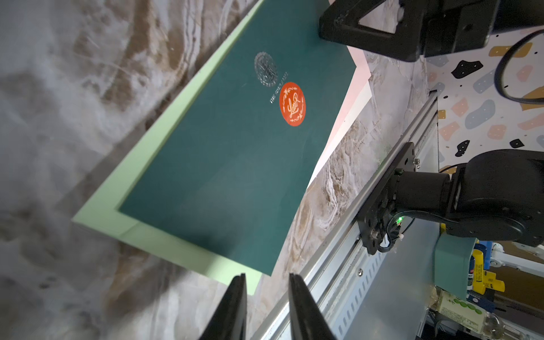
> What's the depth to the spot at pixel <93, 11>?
The spot at pixel <93, 11> appears at a camera distance of 3.2 inches.
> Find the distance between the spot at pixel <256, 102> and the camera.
From where the picture was taken, the spot at pixel <256, 102> is about 5.0 inches away.
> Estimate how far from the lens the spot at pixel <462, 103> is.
The spot at pixel <462, 103> lies at roughly 17.1 inches from the camera.
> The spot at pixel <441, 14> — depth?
The spot at pixel <441, 14> is at a depth of 4.3 inches.
